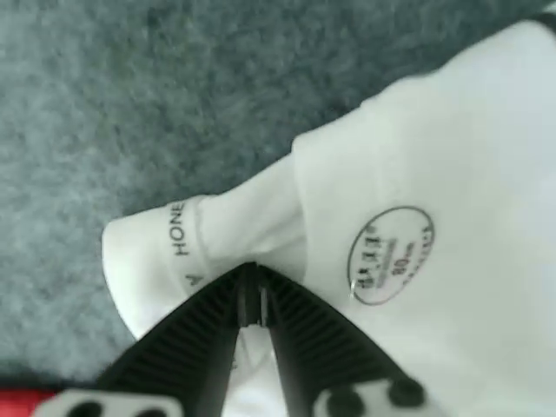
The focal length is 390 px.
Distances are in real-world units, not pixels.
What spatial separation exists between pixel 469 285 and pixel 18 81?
0.133 m

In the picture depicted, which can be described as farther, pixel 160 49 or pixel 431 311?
pixel 431 311

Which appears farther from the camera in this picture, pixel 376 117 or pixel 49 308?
pixel 49 308

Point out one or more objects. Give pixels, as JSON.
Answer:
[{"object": "round printed neck label", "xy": [390, 254]}]

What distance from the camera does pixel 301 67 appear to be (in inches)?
3.84

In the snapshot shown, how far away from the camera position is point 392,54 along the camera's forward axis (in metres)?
0.097

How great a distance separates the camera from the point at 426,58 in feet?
0.319

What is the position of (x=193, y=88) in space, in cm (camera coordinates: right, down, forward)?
(-2.1, -3.1, 9.9)

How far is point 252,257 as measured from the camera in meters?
0.112

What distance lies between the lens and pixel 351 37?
0.095 m

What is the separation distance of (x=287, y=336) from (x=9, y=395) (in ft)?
0.322

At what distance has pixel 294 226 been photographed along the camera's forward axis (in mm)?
108

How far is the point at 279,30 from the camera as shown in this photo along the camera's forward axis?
9.4cm

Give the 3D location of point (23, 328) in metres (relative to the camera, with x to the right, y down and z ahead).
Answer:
(-0.082, 0.039, 0.127)

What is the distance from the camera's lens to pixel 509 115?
0.098 meters

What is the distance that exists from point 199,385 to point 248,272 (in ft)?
0.119

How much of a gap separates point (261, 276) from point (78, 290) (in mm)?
58
